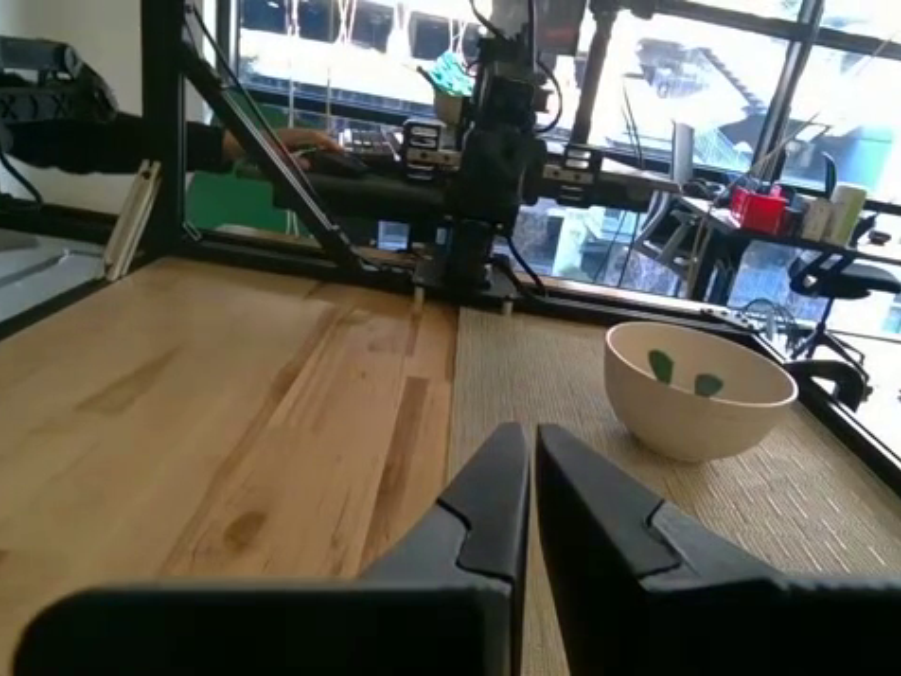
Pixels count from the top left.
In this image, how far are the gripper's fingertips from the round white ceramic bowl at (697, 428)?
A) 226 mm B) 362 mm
B) 362 mm
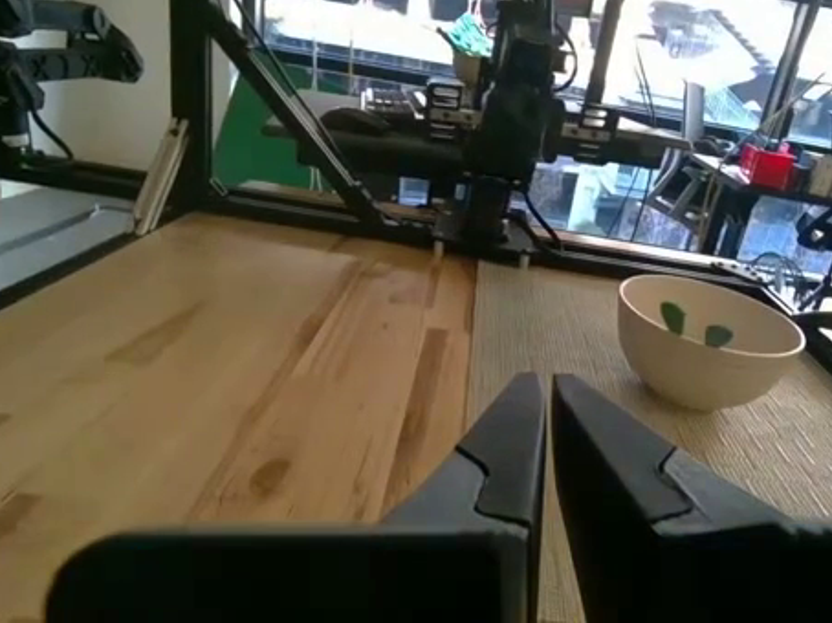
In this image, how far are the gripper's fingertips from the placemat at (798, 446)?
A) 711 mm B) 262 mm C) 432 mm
C) 432 mm
